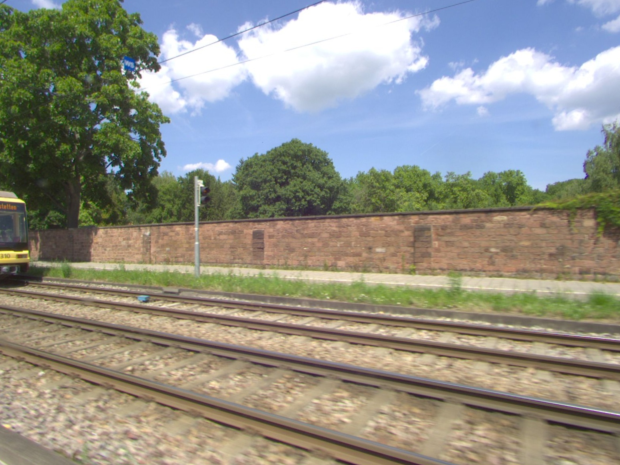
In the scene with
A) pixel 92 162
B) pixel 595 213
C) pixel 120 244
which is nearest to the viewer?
pixel 595 213

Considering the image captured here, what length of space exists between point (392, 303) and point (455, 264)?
18.8 ft

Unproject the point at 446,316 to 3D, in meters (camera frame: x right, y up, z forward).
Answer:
(2.58, -1.52, 7.59)

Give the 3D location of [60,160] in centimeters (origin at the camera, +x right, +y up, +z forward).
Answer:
(-1404, 388, 2138)

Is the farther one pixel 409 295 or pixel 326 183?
pixel 326 183

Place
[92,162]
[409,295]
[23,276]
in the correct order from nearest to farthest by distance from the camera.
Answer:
[409,295] → [23,276] → [92,162]

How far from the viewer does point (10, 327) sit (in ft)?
22.8

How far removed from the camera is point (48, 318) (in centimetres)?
745

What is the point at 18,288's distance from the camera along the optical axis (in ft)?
41.9

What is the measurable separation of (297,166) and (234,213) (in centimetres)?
1306

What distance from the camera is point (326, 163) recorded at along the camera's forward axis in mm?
68416

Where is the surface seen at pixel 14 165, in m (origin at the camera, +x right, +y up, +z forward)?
(-16.41, 3.56, 20.88)

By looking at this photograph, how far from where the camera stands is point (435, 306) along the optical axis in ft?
26.1

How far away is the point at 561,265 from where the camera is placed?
11.8m

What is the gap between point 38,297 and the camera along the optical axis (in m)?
10.5

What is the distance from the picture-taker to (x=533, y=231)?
12174 mm

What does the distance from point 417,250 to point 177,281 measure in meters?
7.98

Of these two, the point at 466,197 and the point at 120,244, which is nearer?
the point at 120,244

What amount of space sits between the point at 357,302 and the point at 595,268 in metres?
7.52

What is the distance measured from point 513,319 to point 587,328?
3.40 feet

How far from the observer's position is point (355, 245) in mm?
14875

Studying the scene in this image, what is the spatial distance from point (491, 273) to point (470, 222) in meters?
1.67

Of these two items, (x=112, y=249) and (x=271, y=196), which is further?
(x=271, y=196)
